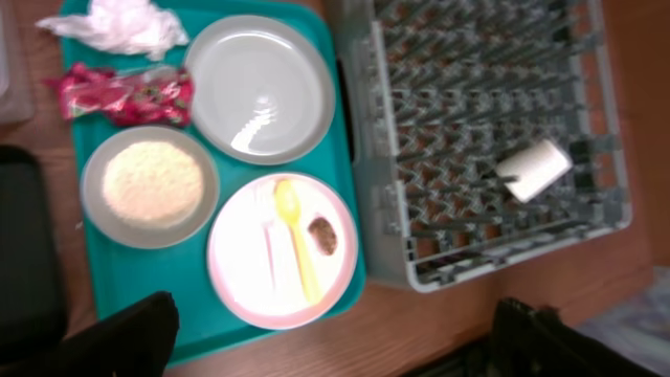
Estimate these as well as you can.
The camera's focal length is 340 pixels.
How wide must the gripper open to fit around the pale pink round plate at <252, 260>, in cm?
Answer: 18.8
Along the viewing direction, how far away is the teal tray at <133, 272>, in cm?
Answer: 35.9
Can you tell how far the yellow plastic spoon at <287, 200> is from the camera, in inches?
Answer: 16.8
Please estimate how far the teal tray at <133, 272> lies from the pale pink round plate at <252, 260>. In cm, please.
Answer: 12.6
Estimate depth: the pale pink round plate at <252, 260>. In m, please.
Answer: 0.410
